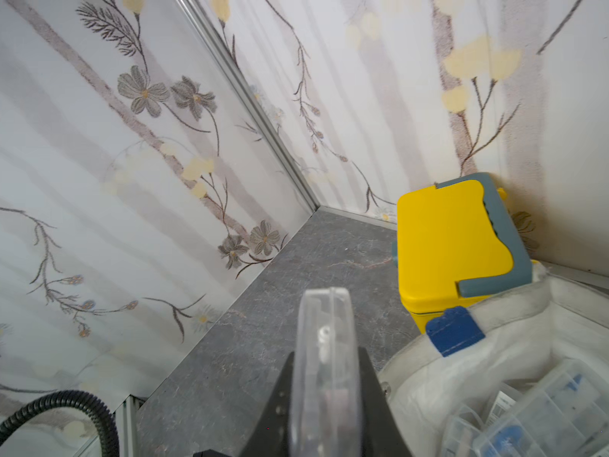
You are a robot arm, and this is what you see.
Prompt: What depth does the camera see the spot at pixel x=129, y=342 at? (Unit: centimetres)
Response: About 73.7 centimeters from the camera.

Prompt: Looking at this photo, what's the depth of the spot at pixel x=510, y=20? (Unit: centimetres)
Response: 27.1 centimeters, roughly.

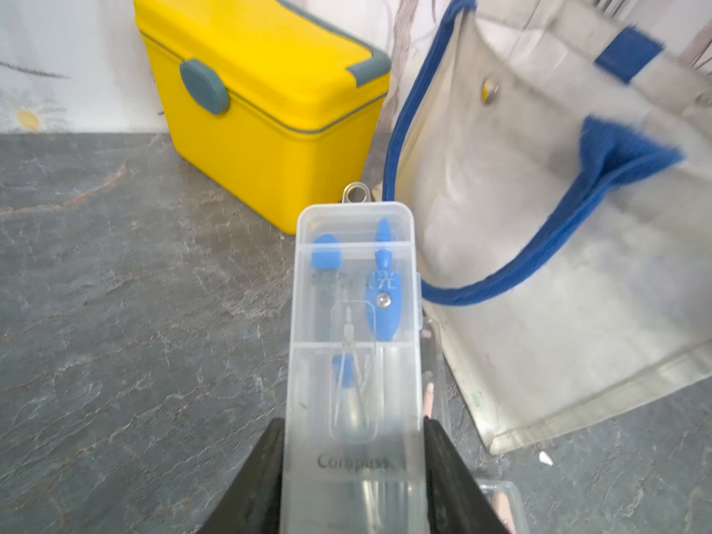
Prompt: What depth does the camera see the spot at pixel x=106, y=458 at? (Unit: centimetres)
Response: About 19.6 centimeters from the camera.

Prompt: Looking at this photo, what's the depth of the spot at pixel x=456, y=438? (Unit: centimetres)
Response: 25.5 centimeters, roughly.

